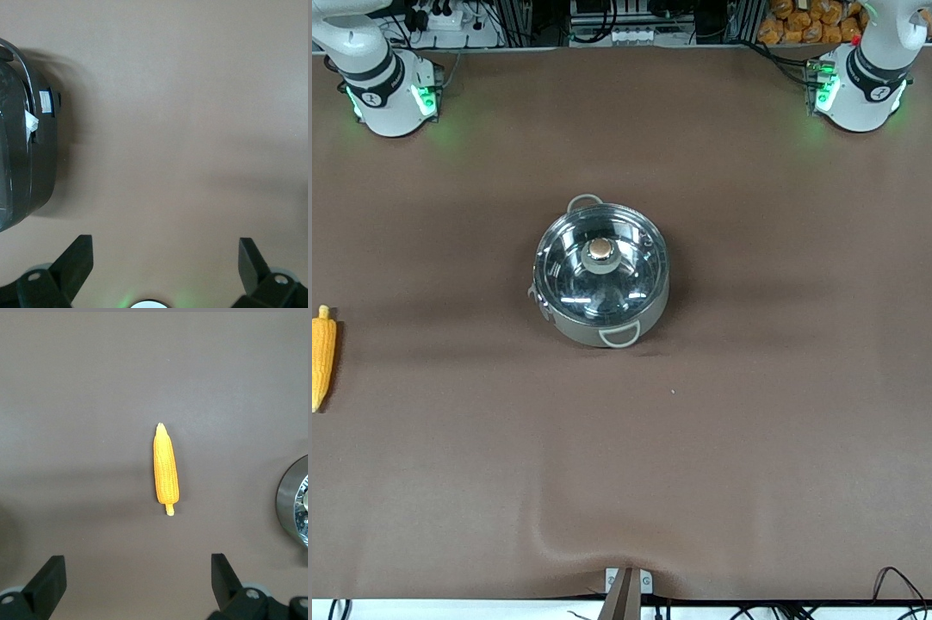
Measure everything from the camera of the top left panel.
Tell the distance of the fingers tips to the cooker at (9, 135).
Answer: ~0.413 m
